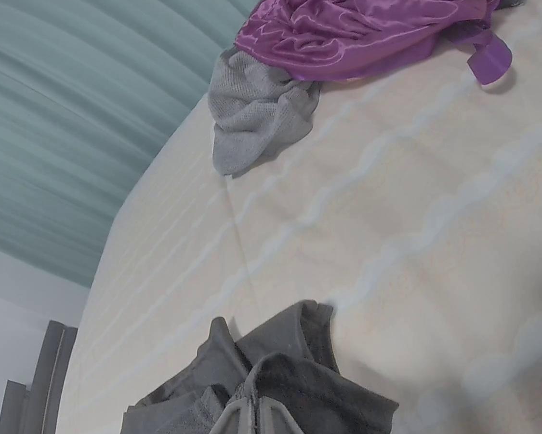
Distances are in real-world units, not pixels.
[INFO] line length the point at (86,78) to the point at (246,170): 1.485 m
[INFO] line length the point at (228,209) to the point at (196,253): 0.070 m
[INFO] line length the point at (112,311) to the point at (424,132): 0.637 m
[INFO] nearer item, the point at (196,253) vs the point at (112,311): The point at (196,253)
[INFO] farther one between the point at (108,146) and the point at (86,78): The point at (108,146)
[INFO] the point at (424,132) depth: 0.163 m
